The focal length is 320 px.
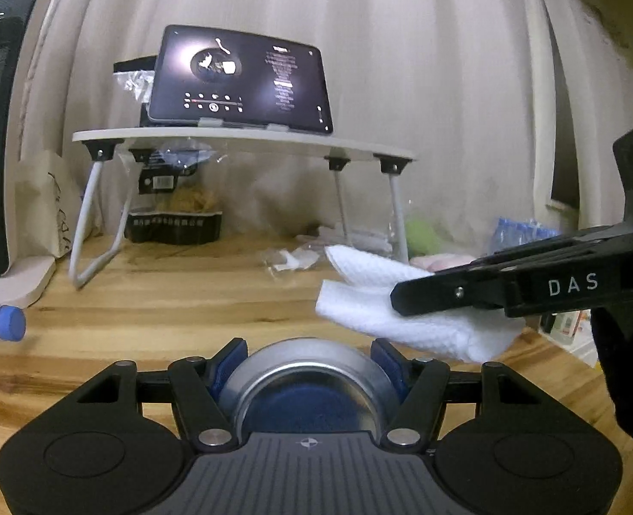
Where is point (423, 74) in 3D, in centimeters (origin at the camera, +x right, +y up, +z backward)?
(28.4, 48.5, -71.4)

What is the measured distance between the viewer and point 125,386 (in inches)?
2.87

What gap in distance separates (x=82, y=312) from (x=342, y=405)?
33.5 centimetres

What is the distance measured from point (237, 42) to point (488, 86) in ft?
2.578

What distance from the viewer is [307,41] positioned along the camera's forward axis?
0.619m

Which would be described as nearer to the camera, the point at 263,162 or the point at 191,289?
the point at 191,289

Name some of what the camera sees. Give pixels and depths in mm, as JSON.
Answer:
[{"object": "white paper towel", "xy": [397, 319], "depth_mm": 165}, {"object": "blue drink can", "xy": [309, 389], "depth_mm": 92}, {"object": "wooden table", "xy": [158, 312], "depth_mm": 323}]

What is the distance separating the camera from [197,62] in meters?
0.337

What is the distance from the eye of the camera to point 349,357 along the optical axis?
9.9 cm

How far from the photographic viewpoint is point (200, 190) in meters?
0.654

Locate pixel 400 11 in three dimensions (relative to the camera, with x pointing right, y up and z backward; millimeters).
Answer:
(229, 659, -649)

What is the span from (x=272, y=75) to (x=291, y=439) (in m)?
0.436

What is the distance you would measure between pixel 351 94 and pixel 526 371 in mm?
665

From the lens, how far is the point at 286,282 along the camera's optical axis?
46.4 centimetres

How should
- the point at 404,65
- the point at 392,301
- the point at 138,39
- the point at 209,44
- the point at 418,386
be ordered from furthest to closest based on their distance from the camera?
the point at 404,65 > the point at 138,39 > the point at 209,44 > the point at 392,301 > the point at 418,386

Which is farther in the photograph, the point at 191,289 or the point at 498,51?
the point at 498,51

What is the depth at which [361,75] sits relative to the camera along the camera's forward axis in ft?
2.215

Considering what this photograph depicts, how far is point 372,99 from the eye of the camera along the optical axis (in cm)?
70.0
